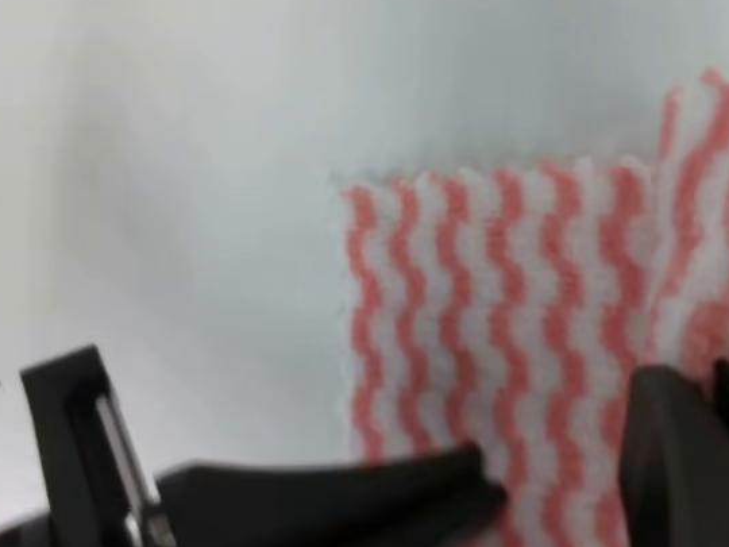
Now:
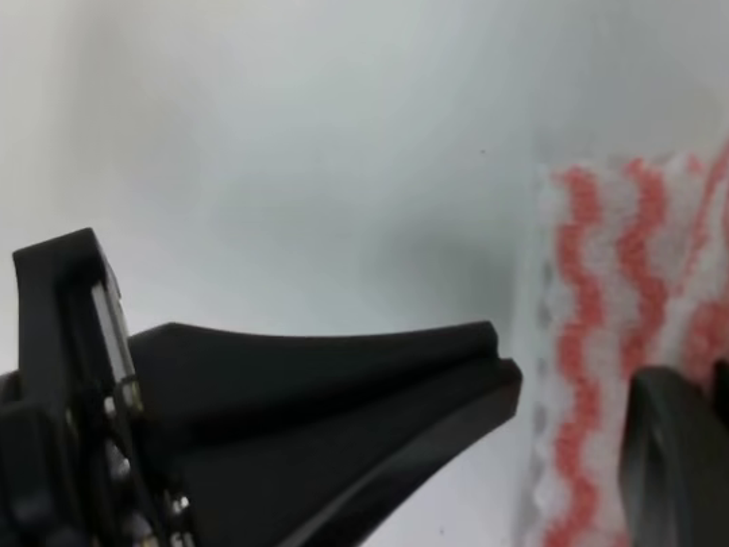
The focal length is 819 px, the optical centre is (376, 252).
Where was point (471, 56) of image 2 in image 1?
[279, 104]
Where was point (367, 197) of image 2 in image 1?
[208, 225]
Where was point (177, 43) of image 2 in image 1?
[47, 110]
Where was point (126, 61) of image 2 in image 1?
[4, 128]
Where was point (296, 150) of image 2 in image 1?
[149, 192]
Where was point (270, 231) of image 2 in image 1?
[132, 262]
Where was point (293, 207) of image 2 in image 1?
[149, 239]
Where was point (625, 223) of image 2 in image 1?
[397, 226]
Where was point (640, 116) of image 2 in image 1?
[403, 143]
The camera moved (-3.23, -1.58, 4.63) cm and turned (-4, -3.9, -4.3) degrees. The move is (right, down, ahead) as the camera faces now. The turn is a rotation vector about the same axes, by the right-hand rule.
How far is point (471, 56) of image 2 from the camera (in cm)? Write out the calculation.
Match in image 1: (279, 104)
Lens distortion: small
Without the rotation = (279, 104) rotated by (4, 3.9, 4.3) degrees = (348, 40)
Parallax in x = 348 − 471 = -123 px
Pixels from centre = 348 − 376 = -28 px
Depth = (focal length × move right − pixels from centre × move ahead) ÷ parallax = (819 × (-3.23) − (-28) × 4.63) ÷ (-123) = (-2645.37 − (-129.64)) ÷ (-123) = -2515.73 ÷ (-123) = 20.5 cm
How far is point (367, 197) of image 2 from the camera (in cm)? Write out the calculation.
Match in image 1: (208, 225)
Lens distortion: small
Without the rotation = (208, 225) rotated by (4, 3.9, 4.3) degrees = (269, 158)
Parallax in x = 269 − 367 = -98 px
Pixels from centre = 269 − 376 = -107 px
Depth = (focal length × move right − pixels from centre × move ahead) ÷ parallax = (819 × (-3.23) − (-107) × 4.63) ÷ (-98) = (-2645.37 − (-495.41)) ÷ (-98) = -2149.96 ÷ (-98) = 21.9 cm
